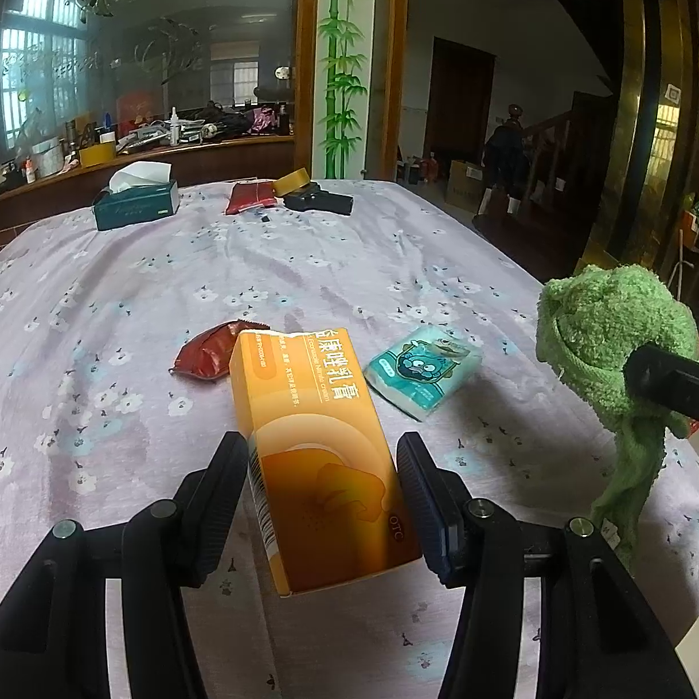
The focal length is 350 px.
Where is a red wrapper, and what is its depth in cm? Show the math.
Pixel: (211, 352)
Endpoints: (188, 379), (242, 320)
Apparent size = √((242 - 188)² + (379 - 320)²) = 80 px
Actual size ≈ 5.7 cm
Depth = focal length · actual size / apparent size = 350 · 5.7 / 80 = 24.9 cm
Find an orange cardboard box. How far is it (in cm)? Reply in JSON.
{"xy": [320, 455], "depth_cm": 11.2}
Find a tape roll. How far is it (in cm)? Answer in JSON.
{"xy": [291, 183], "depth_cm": 58.6}
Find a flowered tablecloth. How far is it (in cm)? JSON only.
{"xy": [96, 323], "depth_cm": 28.3}
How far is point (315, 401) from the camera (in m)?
0.12
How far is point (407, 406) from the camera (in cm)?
21.8
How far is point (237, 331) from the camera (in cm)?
24.0
